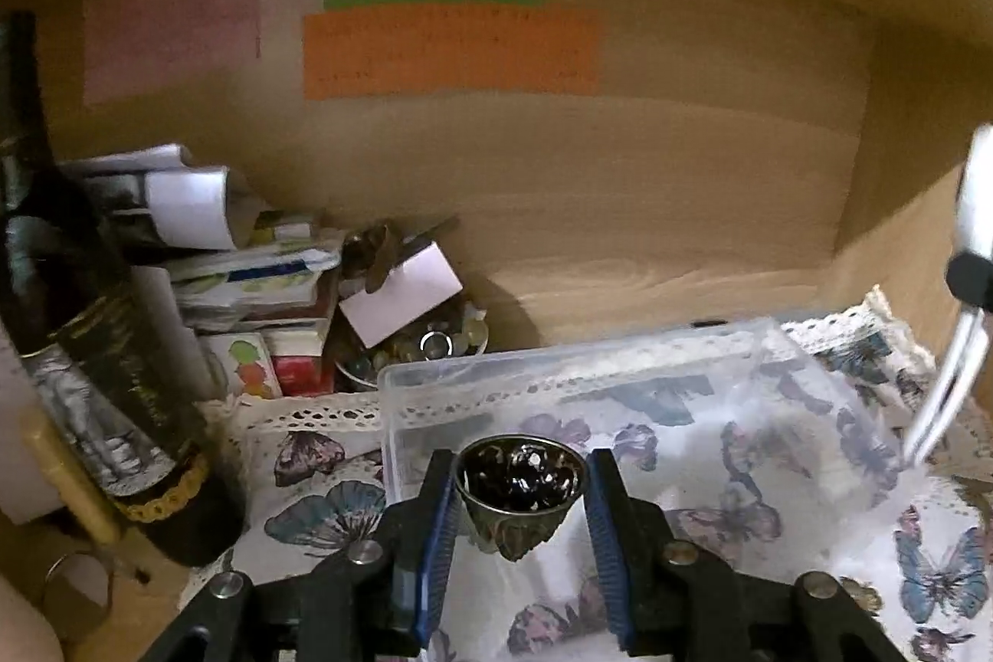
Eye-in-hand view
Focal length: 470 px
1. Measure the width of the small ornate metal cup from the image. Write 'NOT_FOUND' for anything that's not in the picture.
1.3 in.
